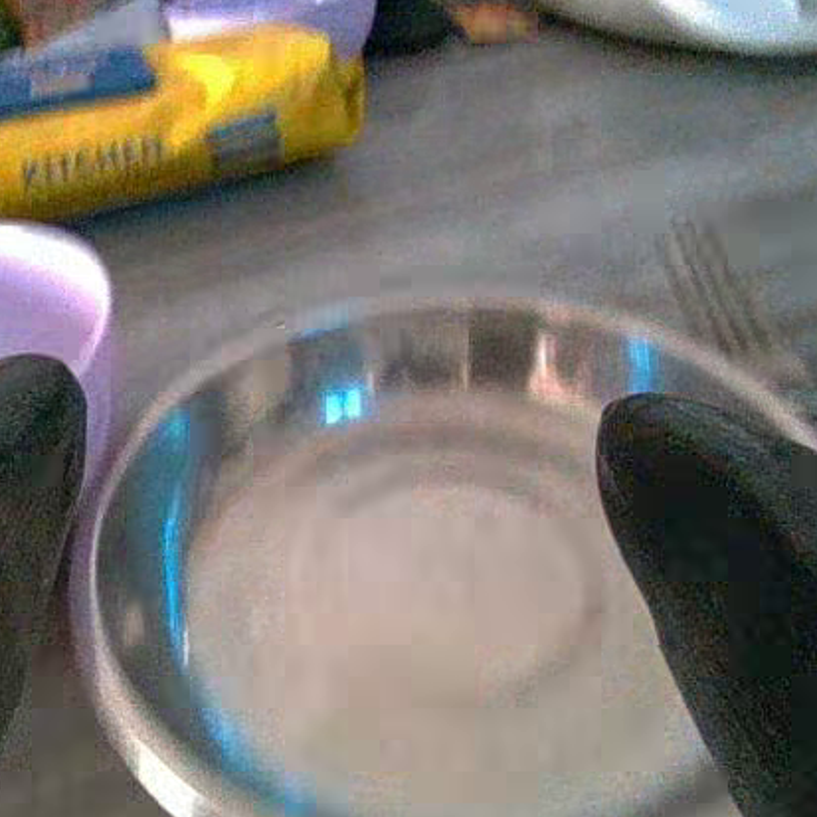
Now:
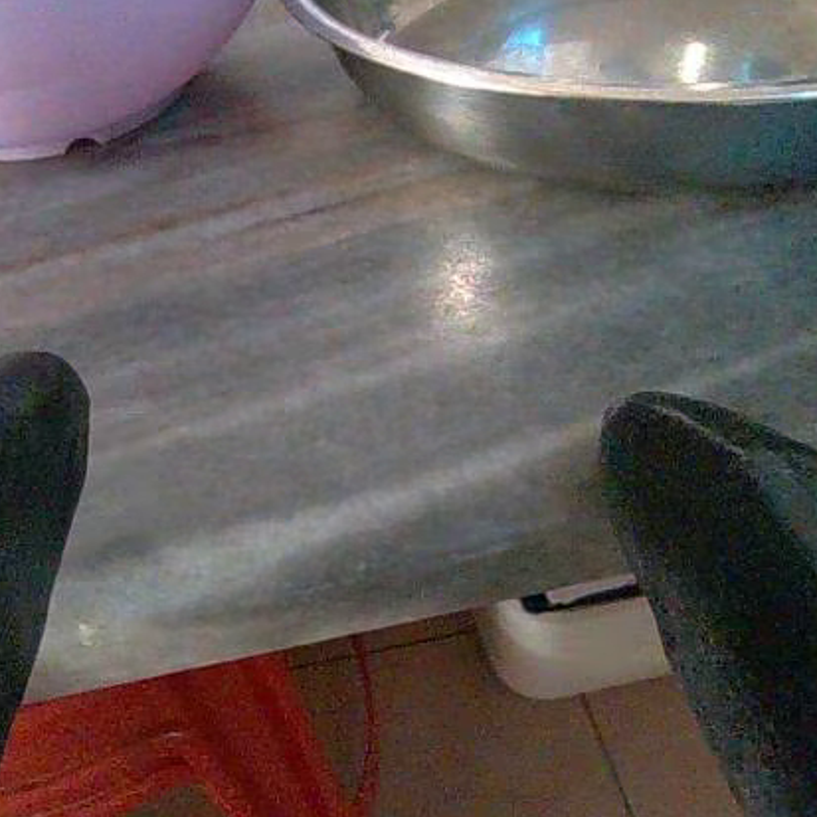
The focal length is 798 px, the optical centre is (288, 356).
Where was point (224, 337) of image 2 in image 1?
out of view
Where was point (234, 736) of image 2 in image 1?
out of view
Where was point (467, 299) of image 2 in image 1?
out of view
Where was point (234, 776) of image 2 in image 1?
out of view
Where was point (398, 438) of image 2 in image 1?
out of view
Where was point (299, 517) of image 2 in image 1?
out of view
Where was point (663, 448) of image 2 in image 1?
on the gripper
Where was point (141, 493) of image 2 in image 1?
out of view
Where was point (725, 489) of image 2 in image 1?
on the gripper
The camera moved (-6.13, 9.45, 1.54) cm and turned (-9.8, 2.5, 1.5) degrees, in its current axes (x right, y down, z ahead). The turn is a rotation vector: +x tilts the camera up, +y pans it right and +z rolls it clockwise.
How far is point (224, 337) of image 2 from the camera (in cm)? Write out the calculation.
Same point in image 1: out of view, so can't triangulate
Depth by eye ≈ 12.8 cm
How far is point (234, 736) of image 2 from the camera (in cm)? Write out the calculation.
Same point in image 1: out of view, so can't triangulate
Depth by eye ≈ 44.0 cm
